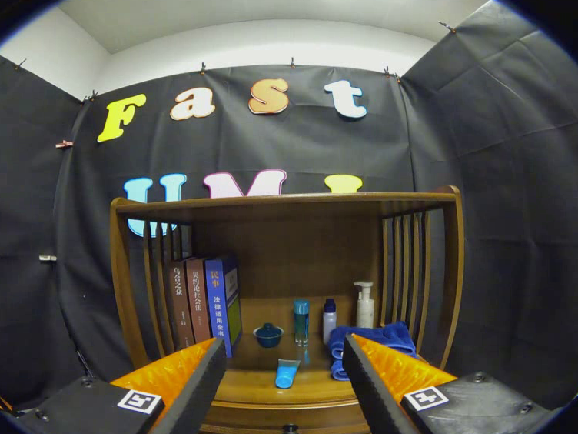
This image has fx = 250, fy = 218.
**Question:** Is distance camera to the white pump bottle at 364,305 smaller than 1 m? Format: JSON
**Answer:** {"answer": true}

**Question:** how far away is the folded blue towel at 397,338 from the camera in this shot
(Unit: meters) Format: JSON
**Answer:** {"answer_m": 0.419}

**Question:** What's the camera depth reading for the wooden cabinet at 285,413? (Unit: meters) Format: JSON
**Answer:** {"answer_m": 0.299}

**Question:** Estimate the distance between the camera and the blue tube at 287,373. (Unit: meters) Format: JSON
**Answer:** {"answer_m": 0.385}

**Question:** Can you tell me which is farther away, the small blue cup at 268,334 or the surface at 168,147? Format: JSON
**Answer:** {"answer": "surface at 168,147"}

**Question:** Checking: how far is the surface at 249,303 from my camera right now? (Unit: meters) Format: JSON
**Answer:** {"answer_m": 0.646}

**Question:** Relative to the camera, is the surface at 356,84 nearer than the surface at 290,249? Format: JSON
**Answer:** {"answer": false}

